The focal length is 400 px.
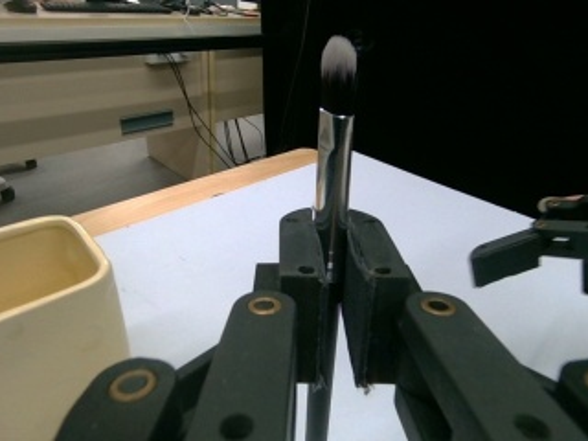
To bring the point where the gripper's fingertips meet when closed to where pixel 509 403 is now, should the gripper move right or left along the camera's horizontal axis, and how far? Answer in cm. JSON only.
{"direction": "right", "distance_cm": 1.9}

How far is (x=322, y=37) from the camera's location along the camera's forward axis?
146.9 cm

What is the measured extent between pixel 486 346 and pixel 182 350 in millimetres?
268

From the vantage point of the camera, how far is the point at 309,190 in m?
0.543

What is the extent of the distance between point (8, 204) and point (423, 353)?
2003 millimetres

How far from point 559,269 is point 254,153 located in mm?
1831

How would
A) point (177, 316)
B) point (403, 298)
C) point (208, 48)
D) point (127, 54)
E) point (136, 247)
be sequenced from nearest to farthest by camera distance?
1. point (403, 298)
2. point (177, 316)
3. point (136, 247)
4. point (127, 54)
5. point (208, 48)

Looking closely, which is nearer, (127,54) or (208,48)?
(127,54)

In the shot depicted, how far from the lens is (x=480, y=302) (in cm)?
36.3

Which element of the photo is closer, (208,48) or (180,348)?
(180,348)

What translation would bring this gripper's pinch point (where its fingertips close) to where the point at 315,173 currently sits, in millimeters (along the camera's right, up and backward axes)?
(23, 76, -483)

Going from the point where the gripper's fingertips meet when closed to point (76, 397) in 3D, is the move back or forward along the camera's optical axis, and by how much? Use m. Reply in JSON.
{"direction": "forward", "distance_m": 0.094}

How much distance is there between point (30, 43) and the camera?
898 millimetres

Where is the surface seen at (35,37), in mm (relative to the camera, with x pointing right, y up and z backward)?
(-735, 521, -1106)

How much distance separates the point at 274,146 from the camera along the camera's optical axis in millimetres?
1663

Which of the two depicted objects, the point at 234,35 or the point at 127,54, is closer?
the point at 127,54

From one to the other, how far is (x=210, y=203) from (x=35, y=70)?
1.078 m

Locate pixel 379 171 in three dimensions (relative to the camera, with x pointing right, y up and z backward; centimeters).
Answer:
(13.3, 7.6, -62.2)

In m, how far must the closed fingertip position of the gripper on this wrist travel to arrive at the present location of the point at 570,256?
0.180

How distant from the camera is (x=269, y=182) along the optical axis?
557 mm

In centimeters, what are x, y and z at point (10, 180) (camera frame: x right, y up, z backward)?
(-133.3, 18.6, -182.6)

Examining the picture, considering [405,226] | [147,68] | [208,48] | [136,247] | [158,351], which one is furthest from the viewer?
[147,68]

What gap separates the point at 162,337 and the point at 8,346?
140 mm

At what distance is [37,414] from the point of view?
0.194 metres

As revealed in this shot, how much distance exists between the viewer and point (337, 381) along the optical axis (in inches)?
11.01

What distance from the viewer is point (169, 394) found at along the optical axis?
0.055m

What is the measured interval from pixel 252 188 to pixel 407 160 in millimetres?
1098
